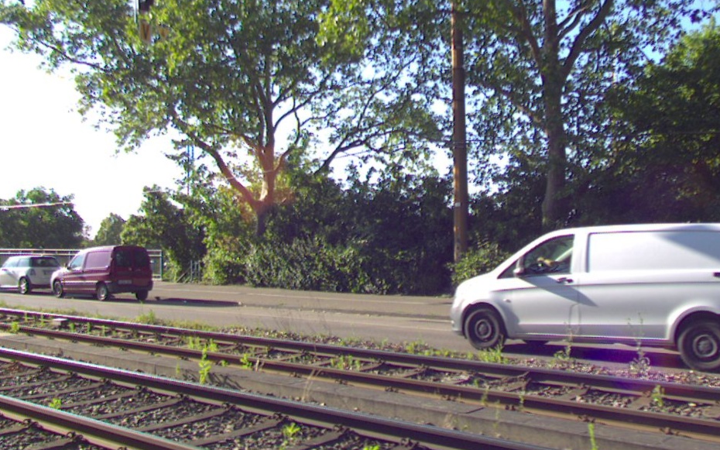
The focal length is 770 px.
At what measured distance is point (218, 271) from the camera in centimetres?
3019

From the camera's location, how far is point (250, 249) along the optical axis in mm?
30303

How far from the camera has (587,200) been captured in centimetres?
2034

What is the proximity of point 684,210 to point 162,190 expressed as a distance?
19372mm

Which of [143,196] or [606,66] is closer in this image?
[606,66]

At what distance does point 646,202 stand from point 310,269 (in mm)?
11733

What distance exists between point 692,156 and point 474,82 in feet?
27.9

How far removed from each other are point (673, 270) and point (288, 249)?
739 inches

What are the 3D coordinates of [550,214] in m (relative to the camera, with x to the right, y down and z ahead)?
(5.40, -0.30, 22.02)

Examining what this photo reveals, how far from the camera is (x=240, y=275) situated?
1169 inches

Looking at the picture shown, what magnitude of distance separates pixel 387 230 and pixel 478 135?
6.58 meters

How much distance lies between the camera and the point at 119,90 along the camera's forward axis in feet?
78.6

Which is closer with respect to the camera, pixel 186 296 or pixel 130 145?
pixel 186 296

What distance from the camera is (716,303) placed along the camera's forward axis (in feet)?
32.0

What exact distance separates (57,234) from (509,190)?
125ft

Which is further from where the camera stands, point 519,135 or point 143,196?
point 143,196

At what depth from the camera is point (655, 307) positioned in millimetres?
10218

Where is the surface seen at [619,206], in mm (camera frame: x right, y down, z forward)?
(7389, -514, 22238)

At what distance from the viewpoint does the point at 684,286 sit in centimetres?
1003

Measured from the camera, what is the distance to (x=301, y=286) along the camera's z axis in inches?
1077

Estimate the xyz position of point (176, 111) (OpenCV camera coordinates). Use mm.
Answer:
(-6475, -3903, 27066)

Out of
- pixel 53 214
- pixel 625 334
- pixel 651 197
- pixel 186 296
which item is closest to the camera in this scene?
pixel 625 334

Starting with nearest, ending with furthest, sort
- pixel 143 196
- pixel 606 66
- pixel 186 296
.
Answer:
pixel 606 66 → pixel 186 296 → pixel 143 196
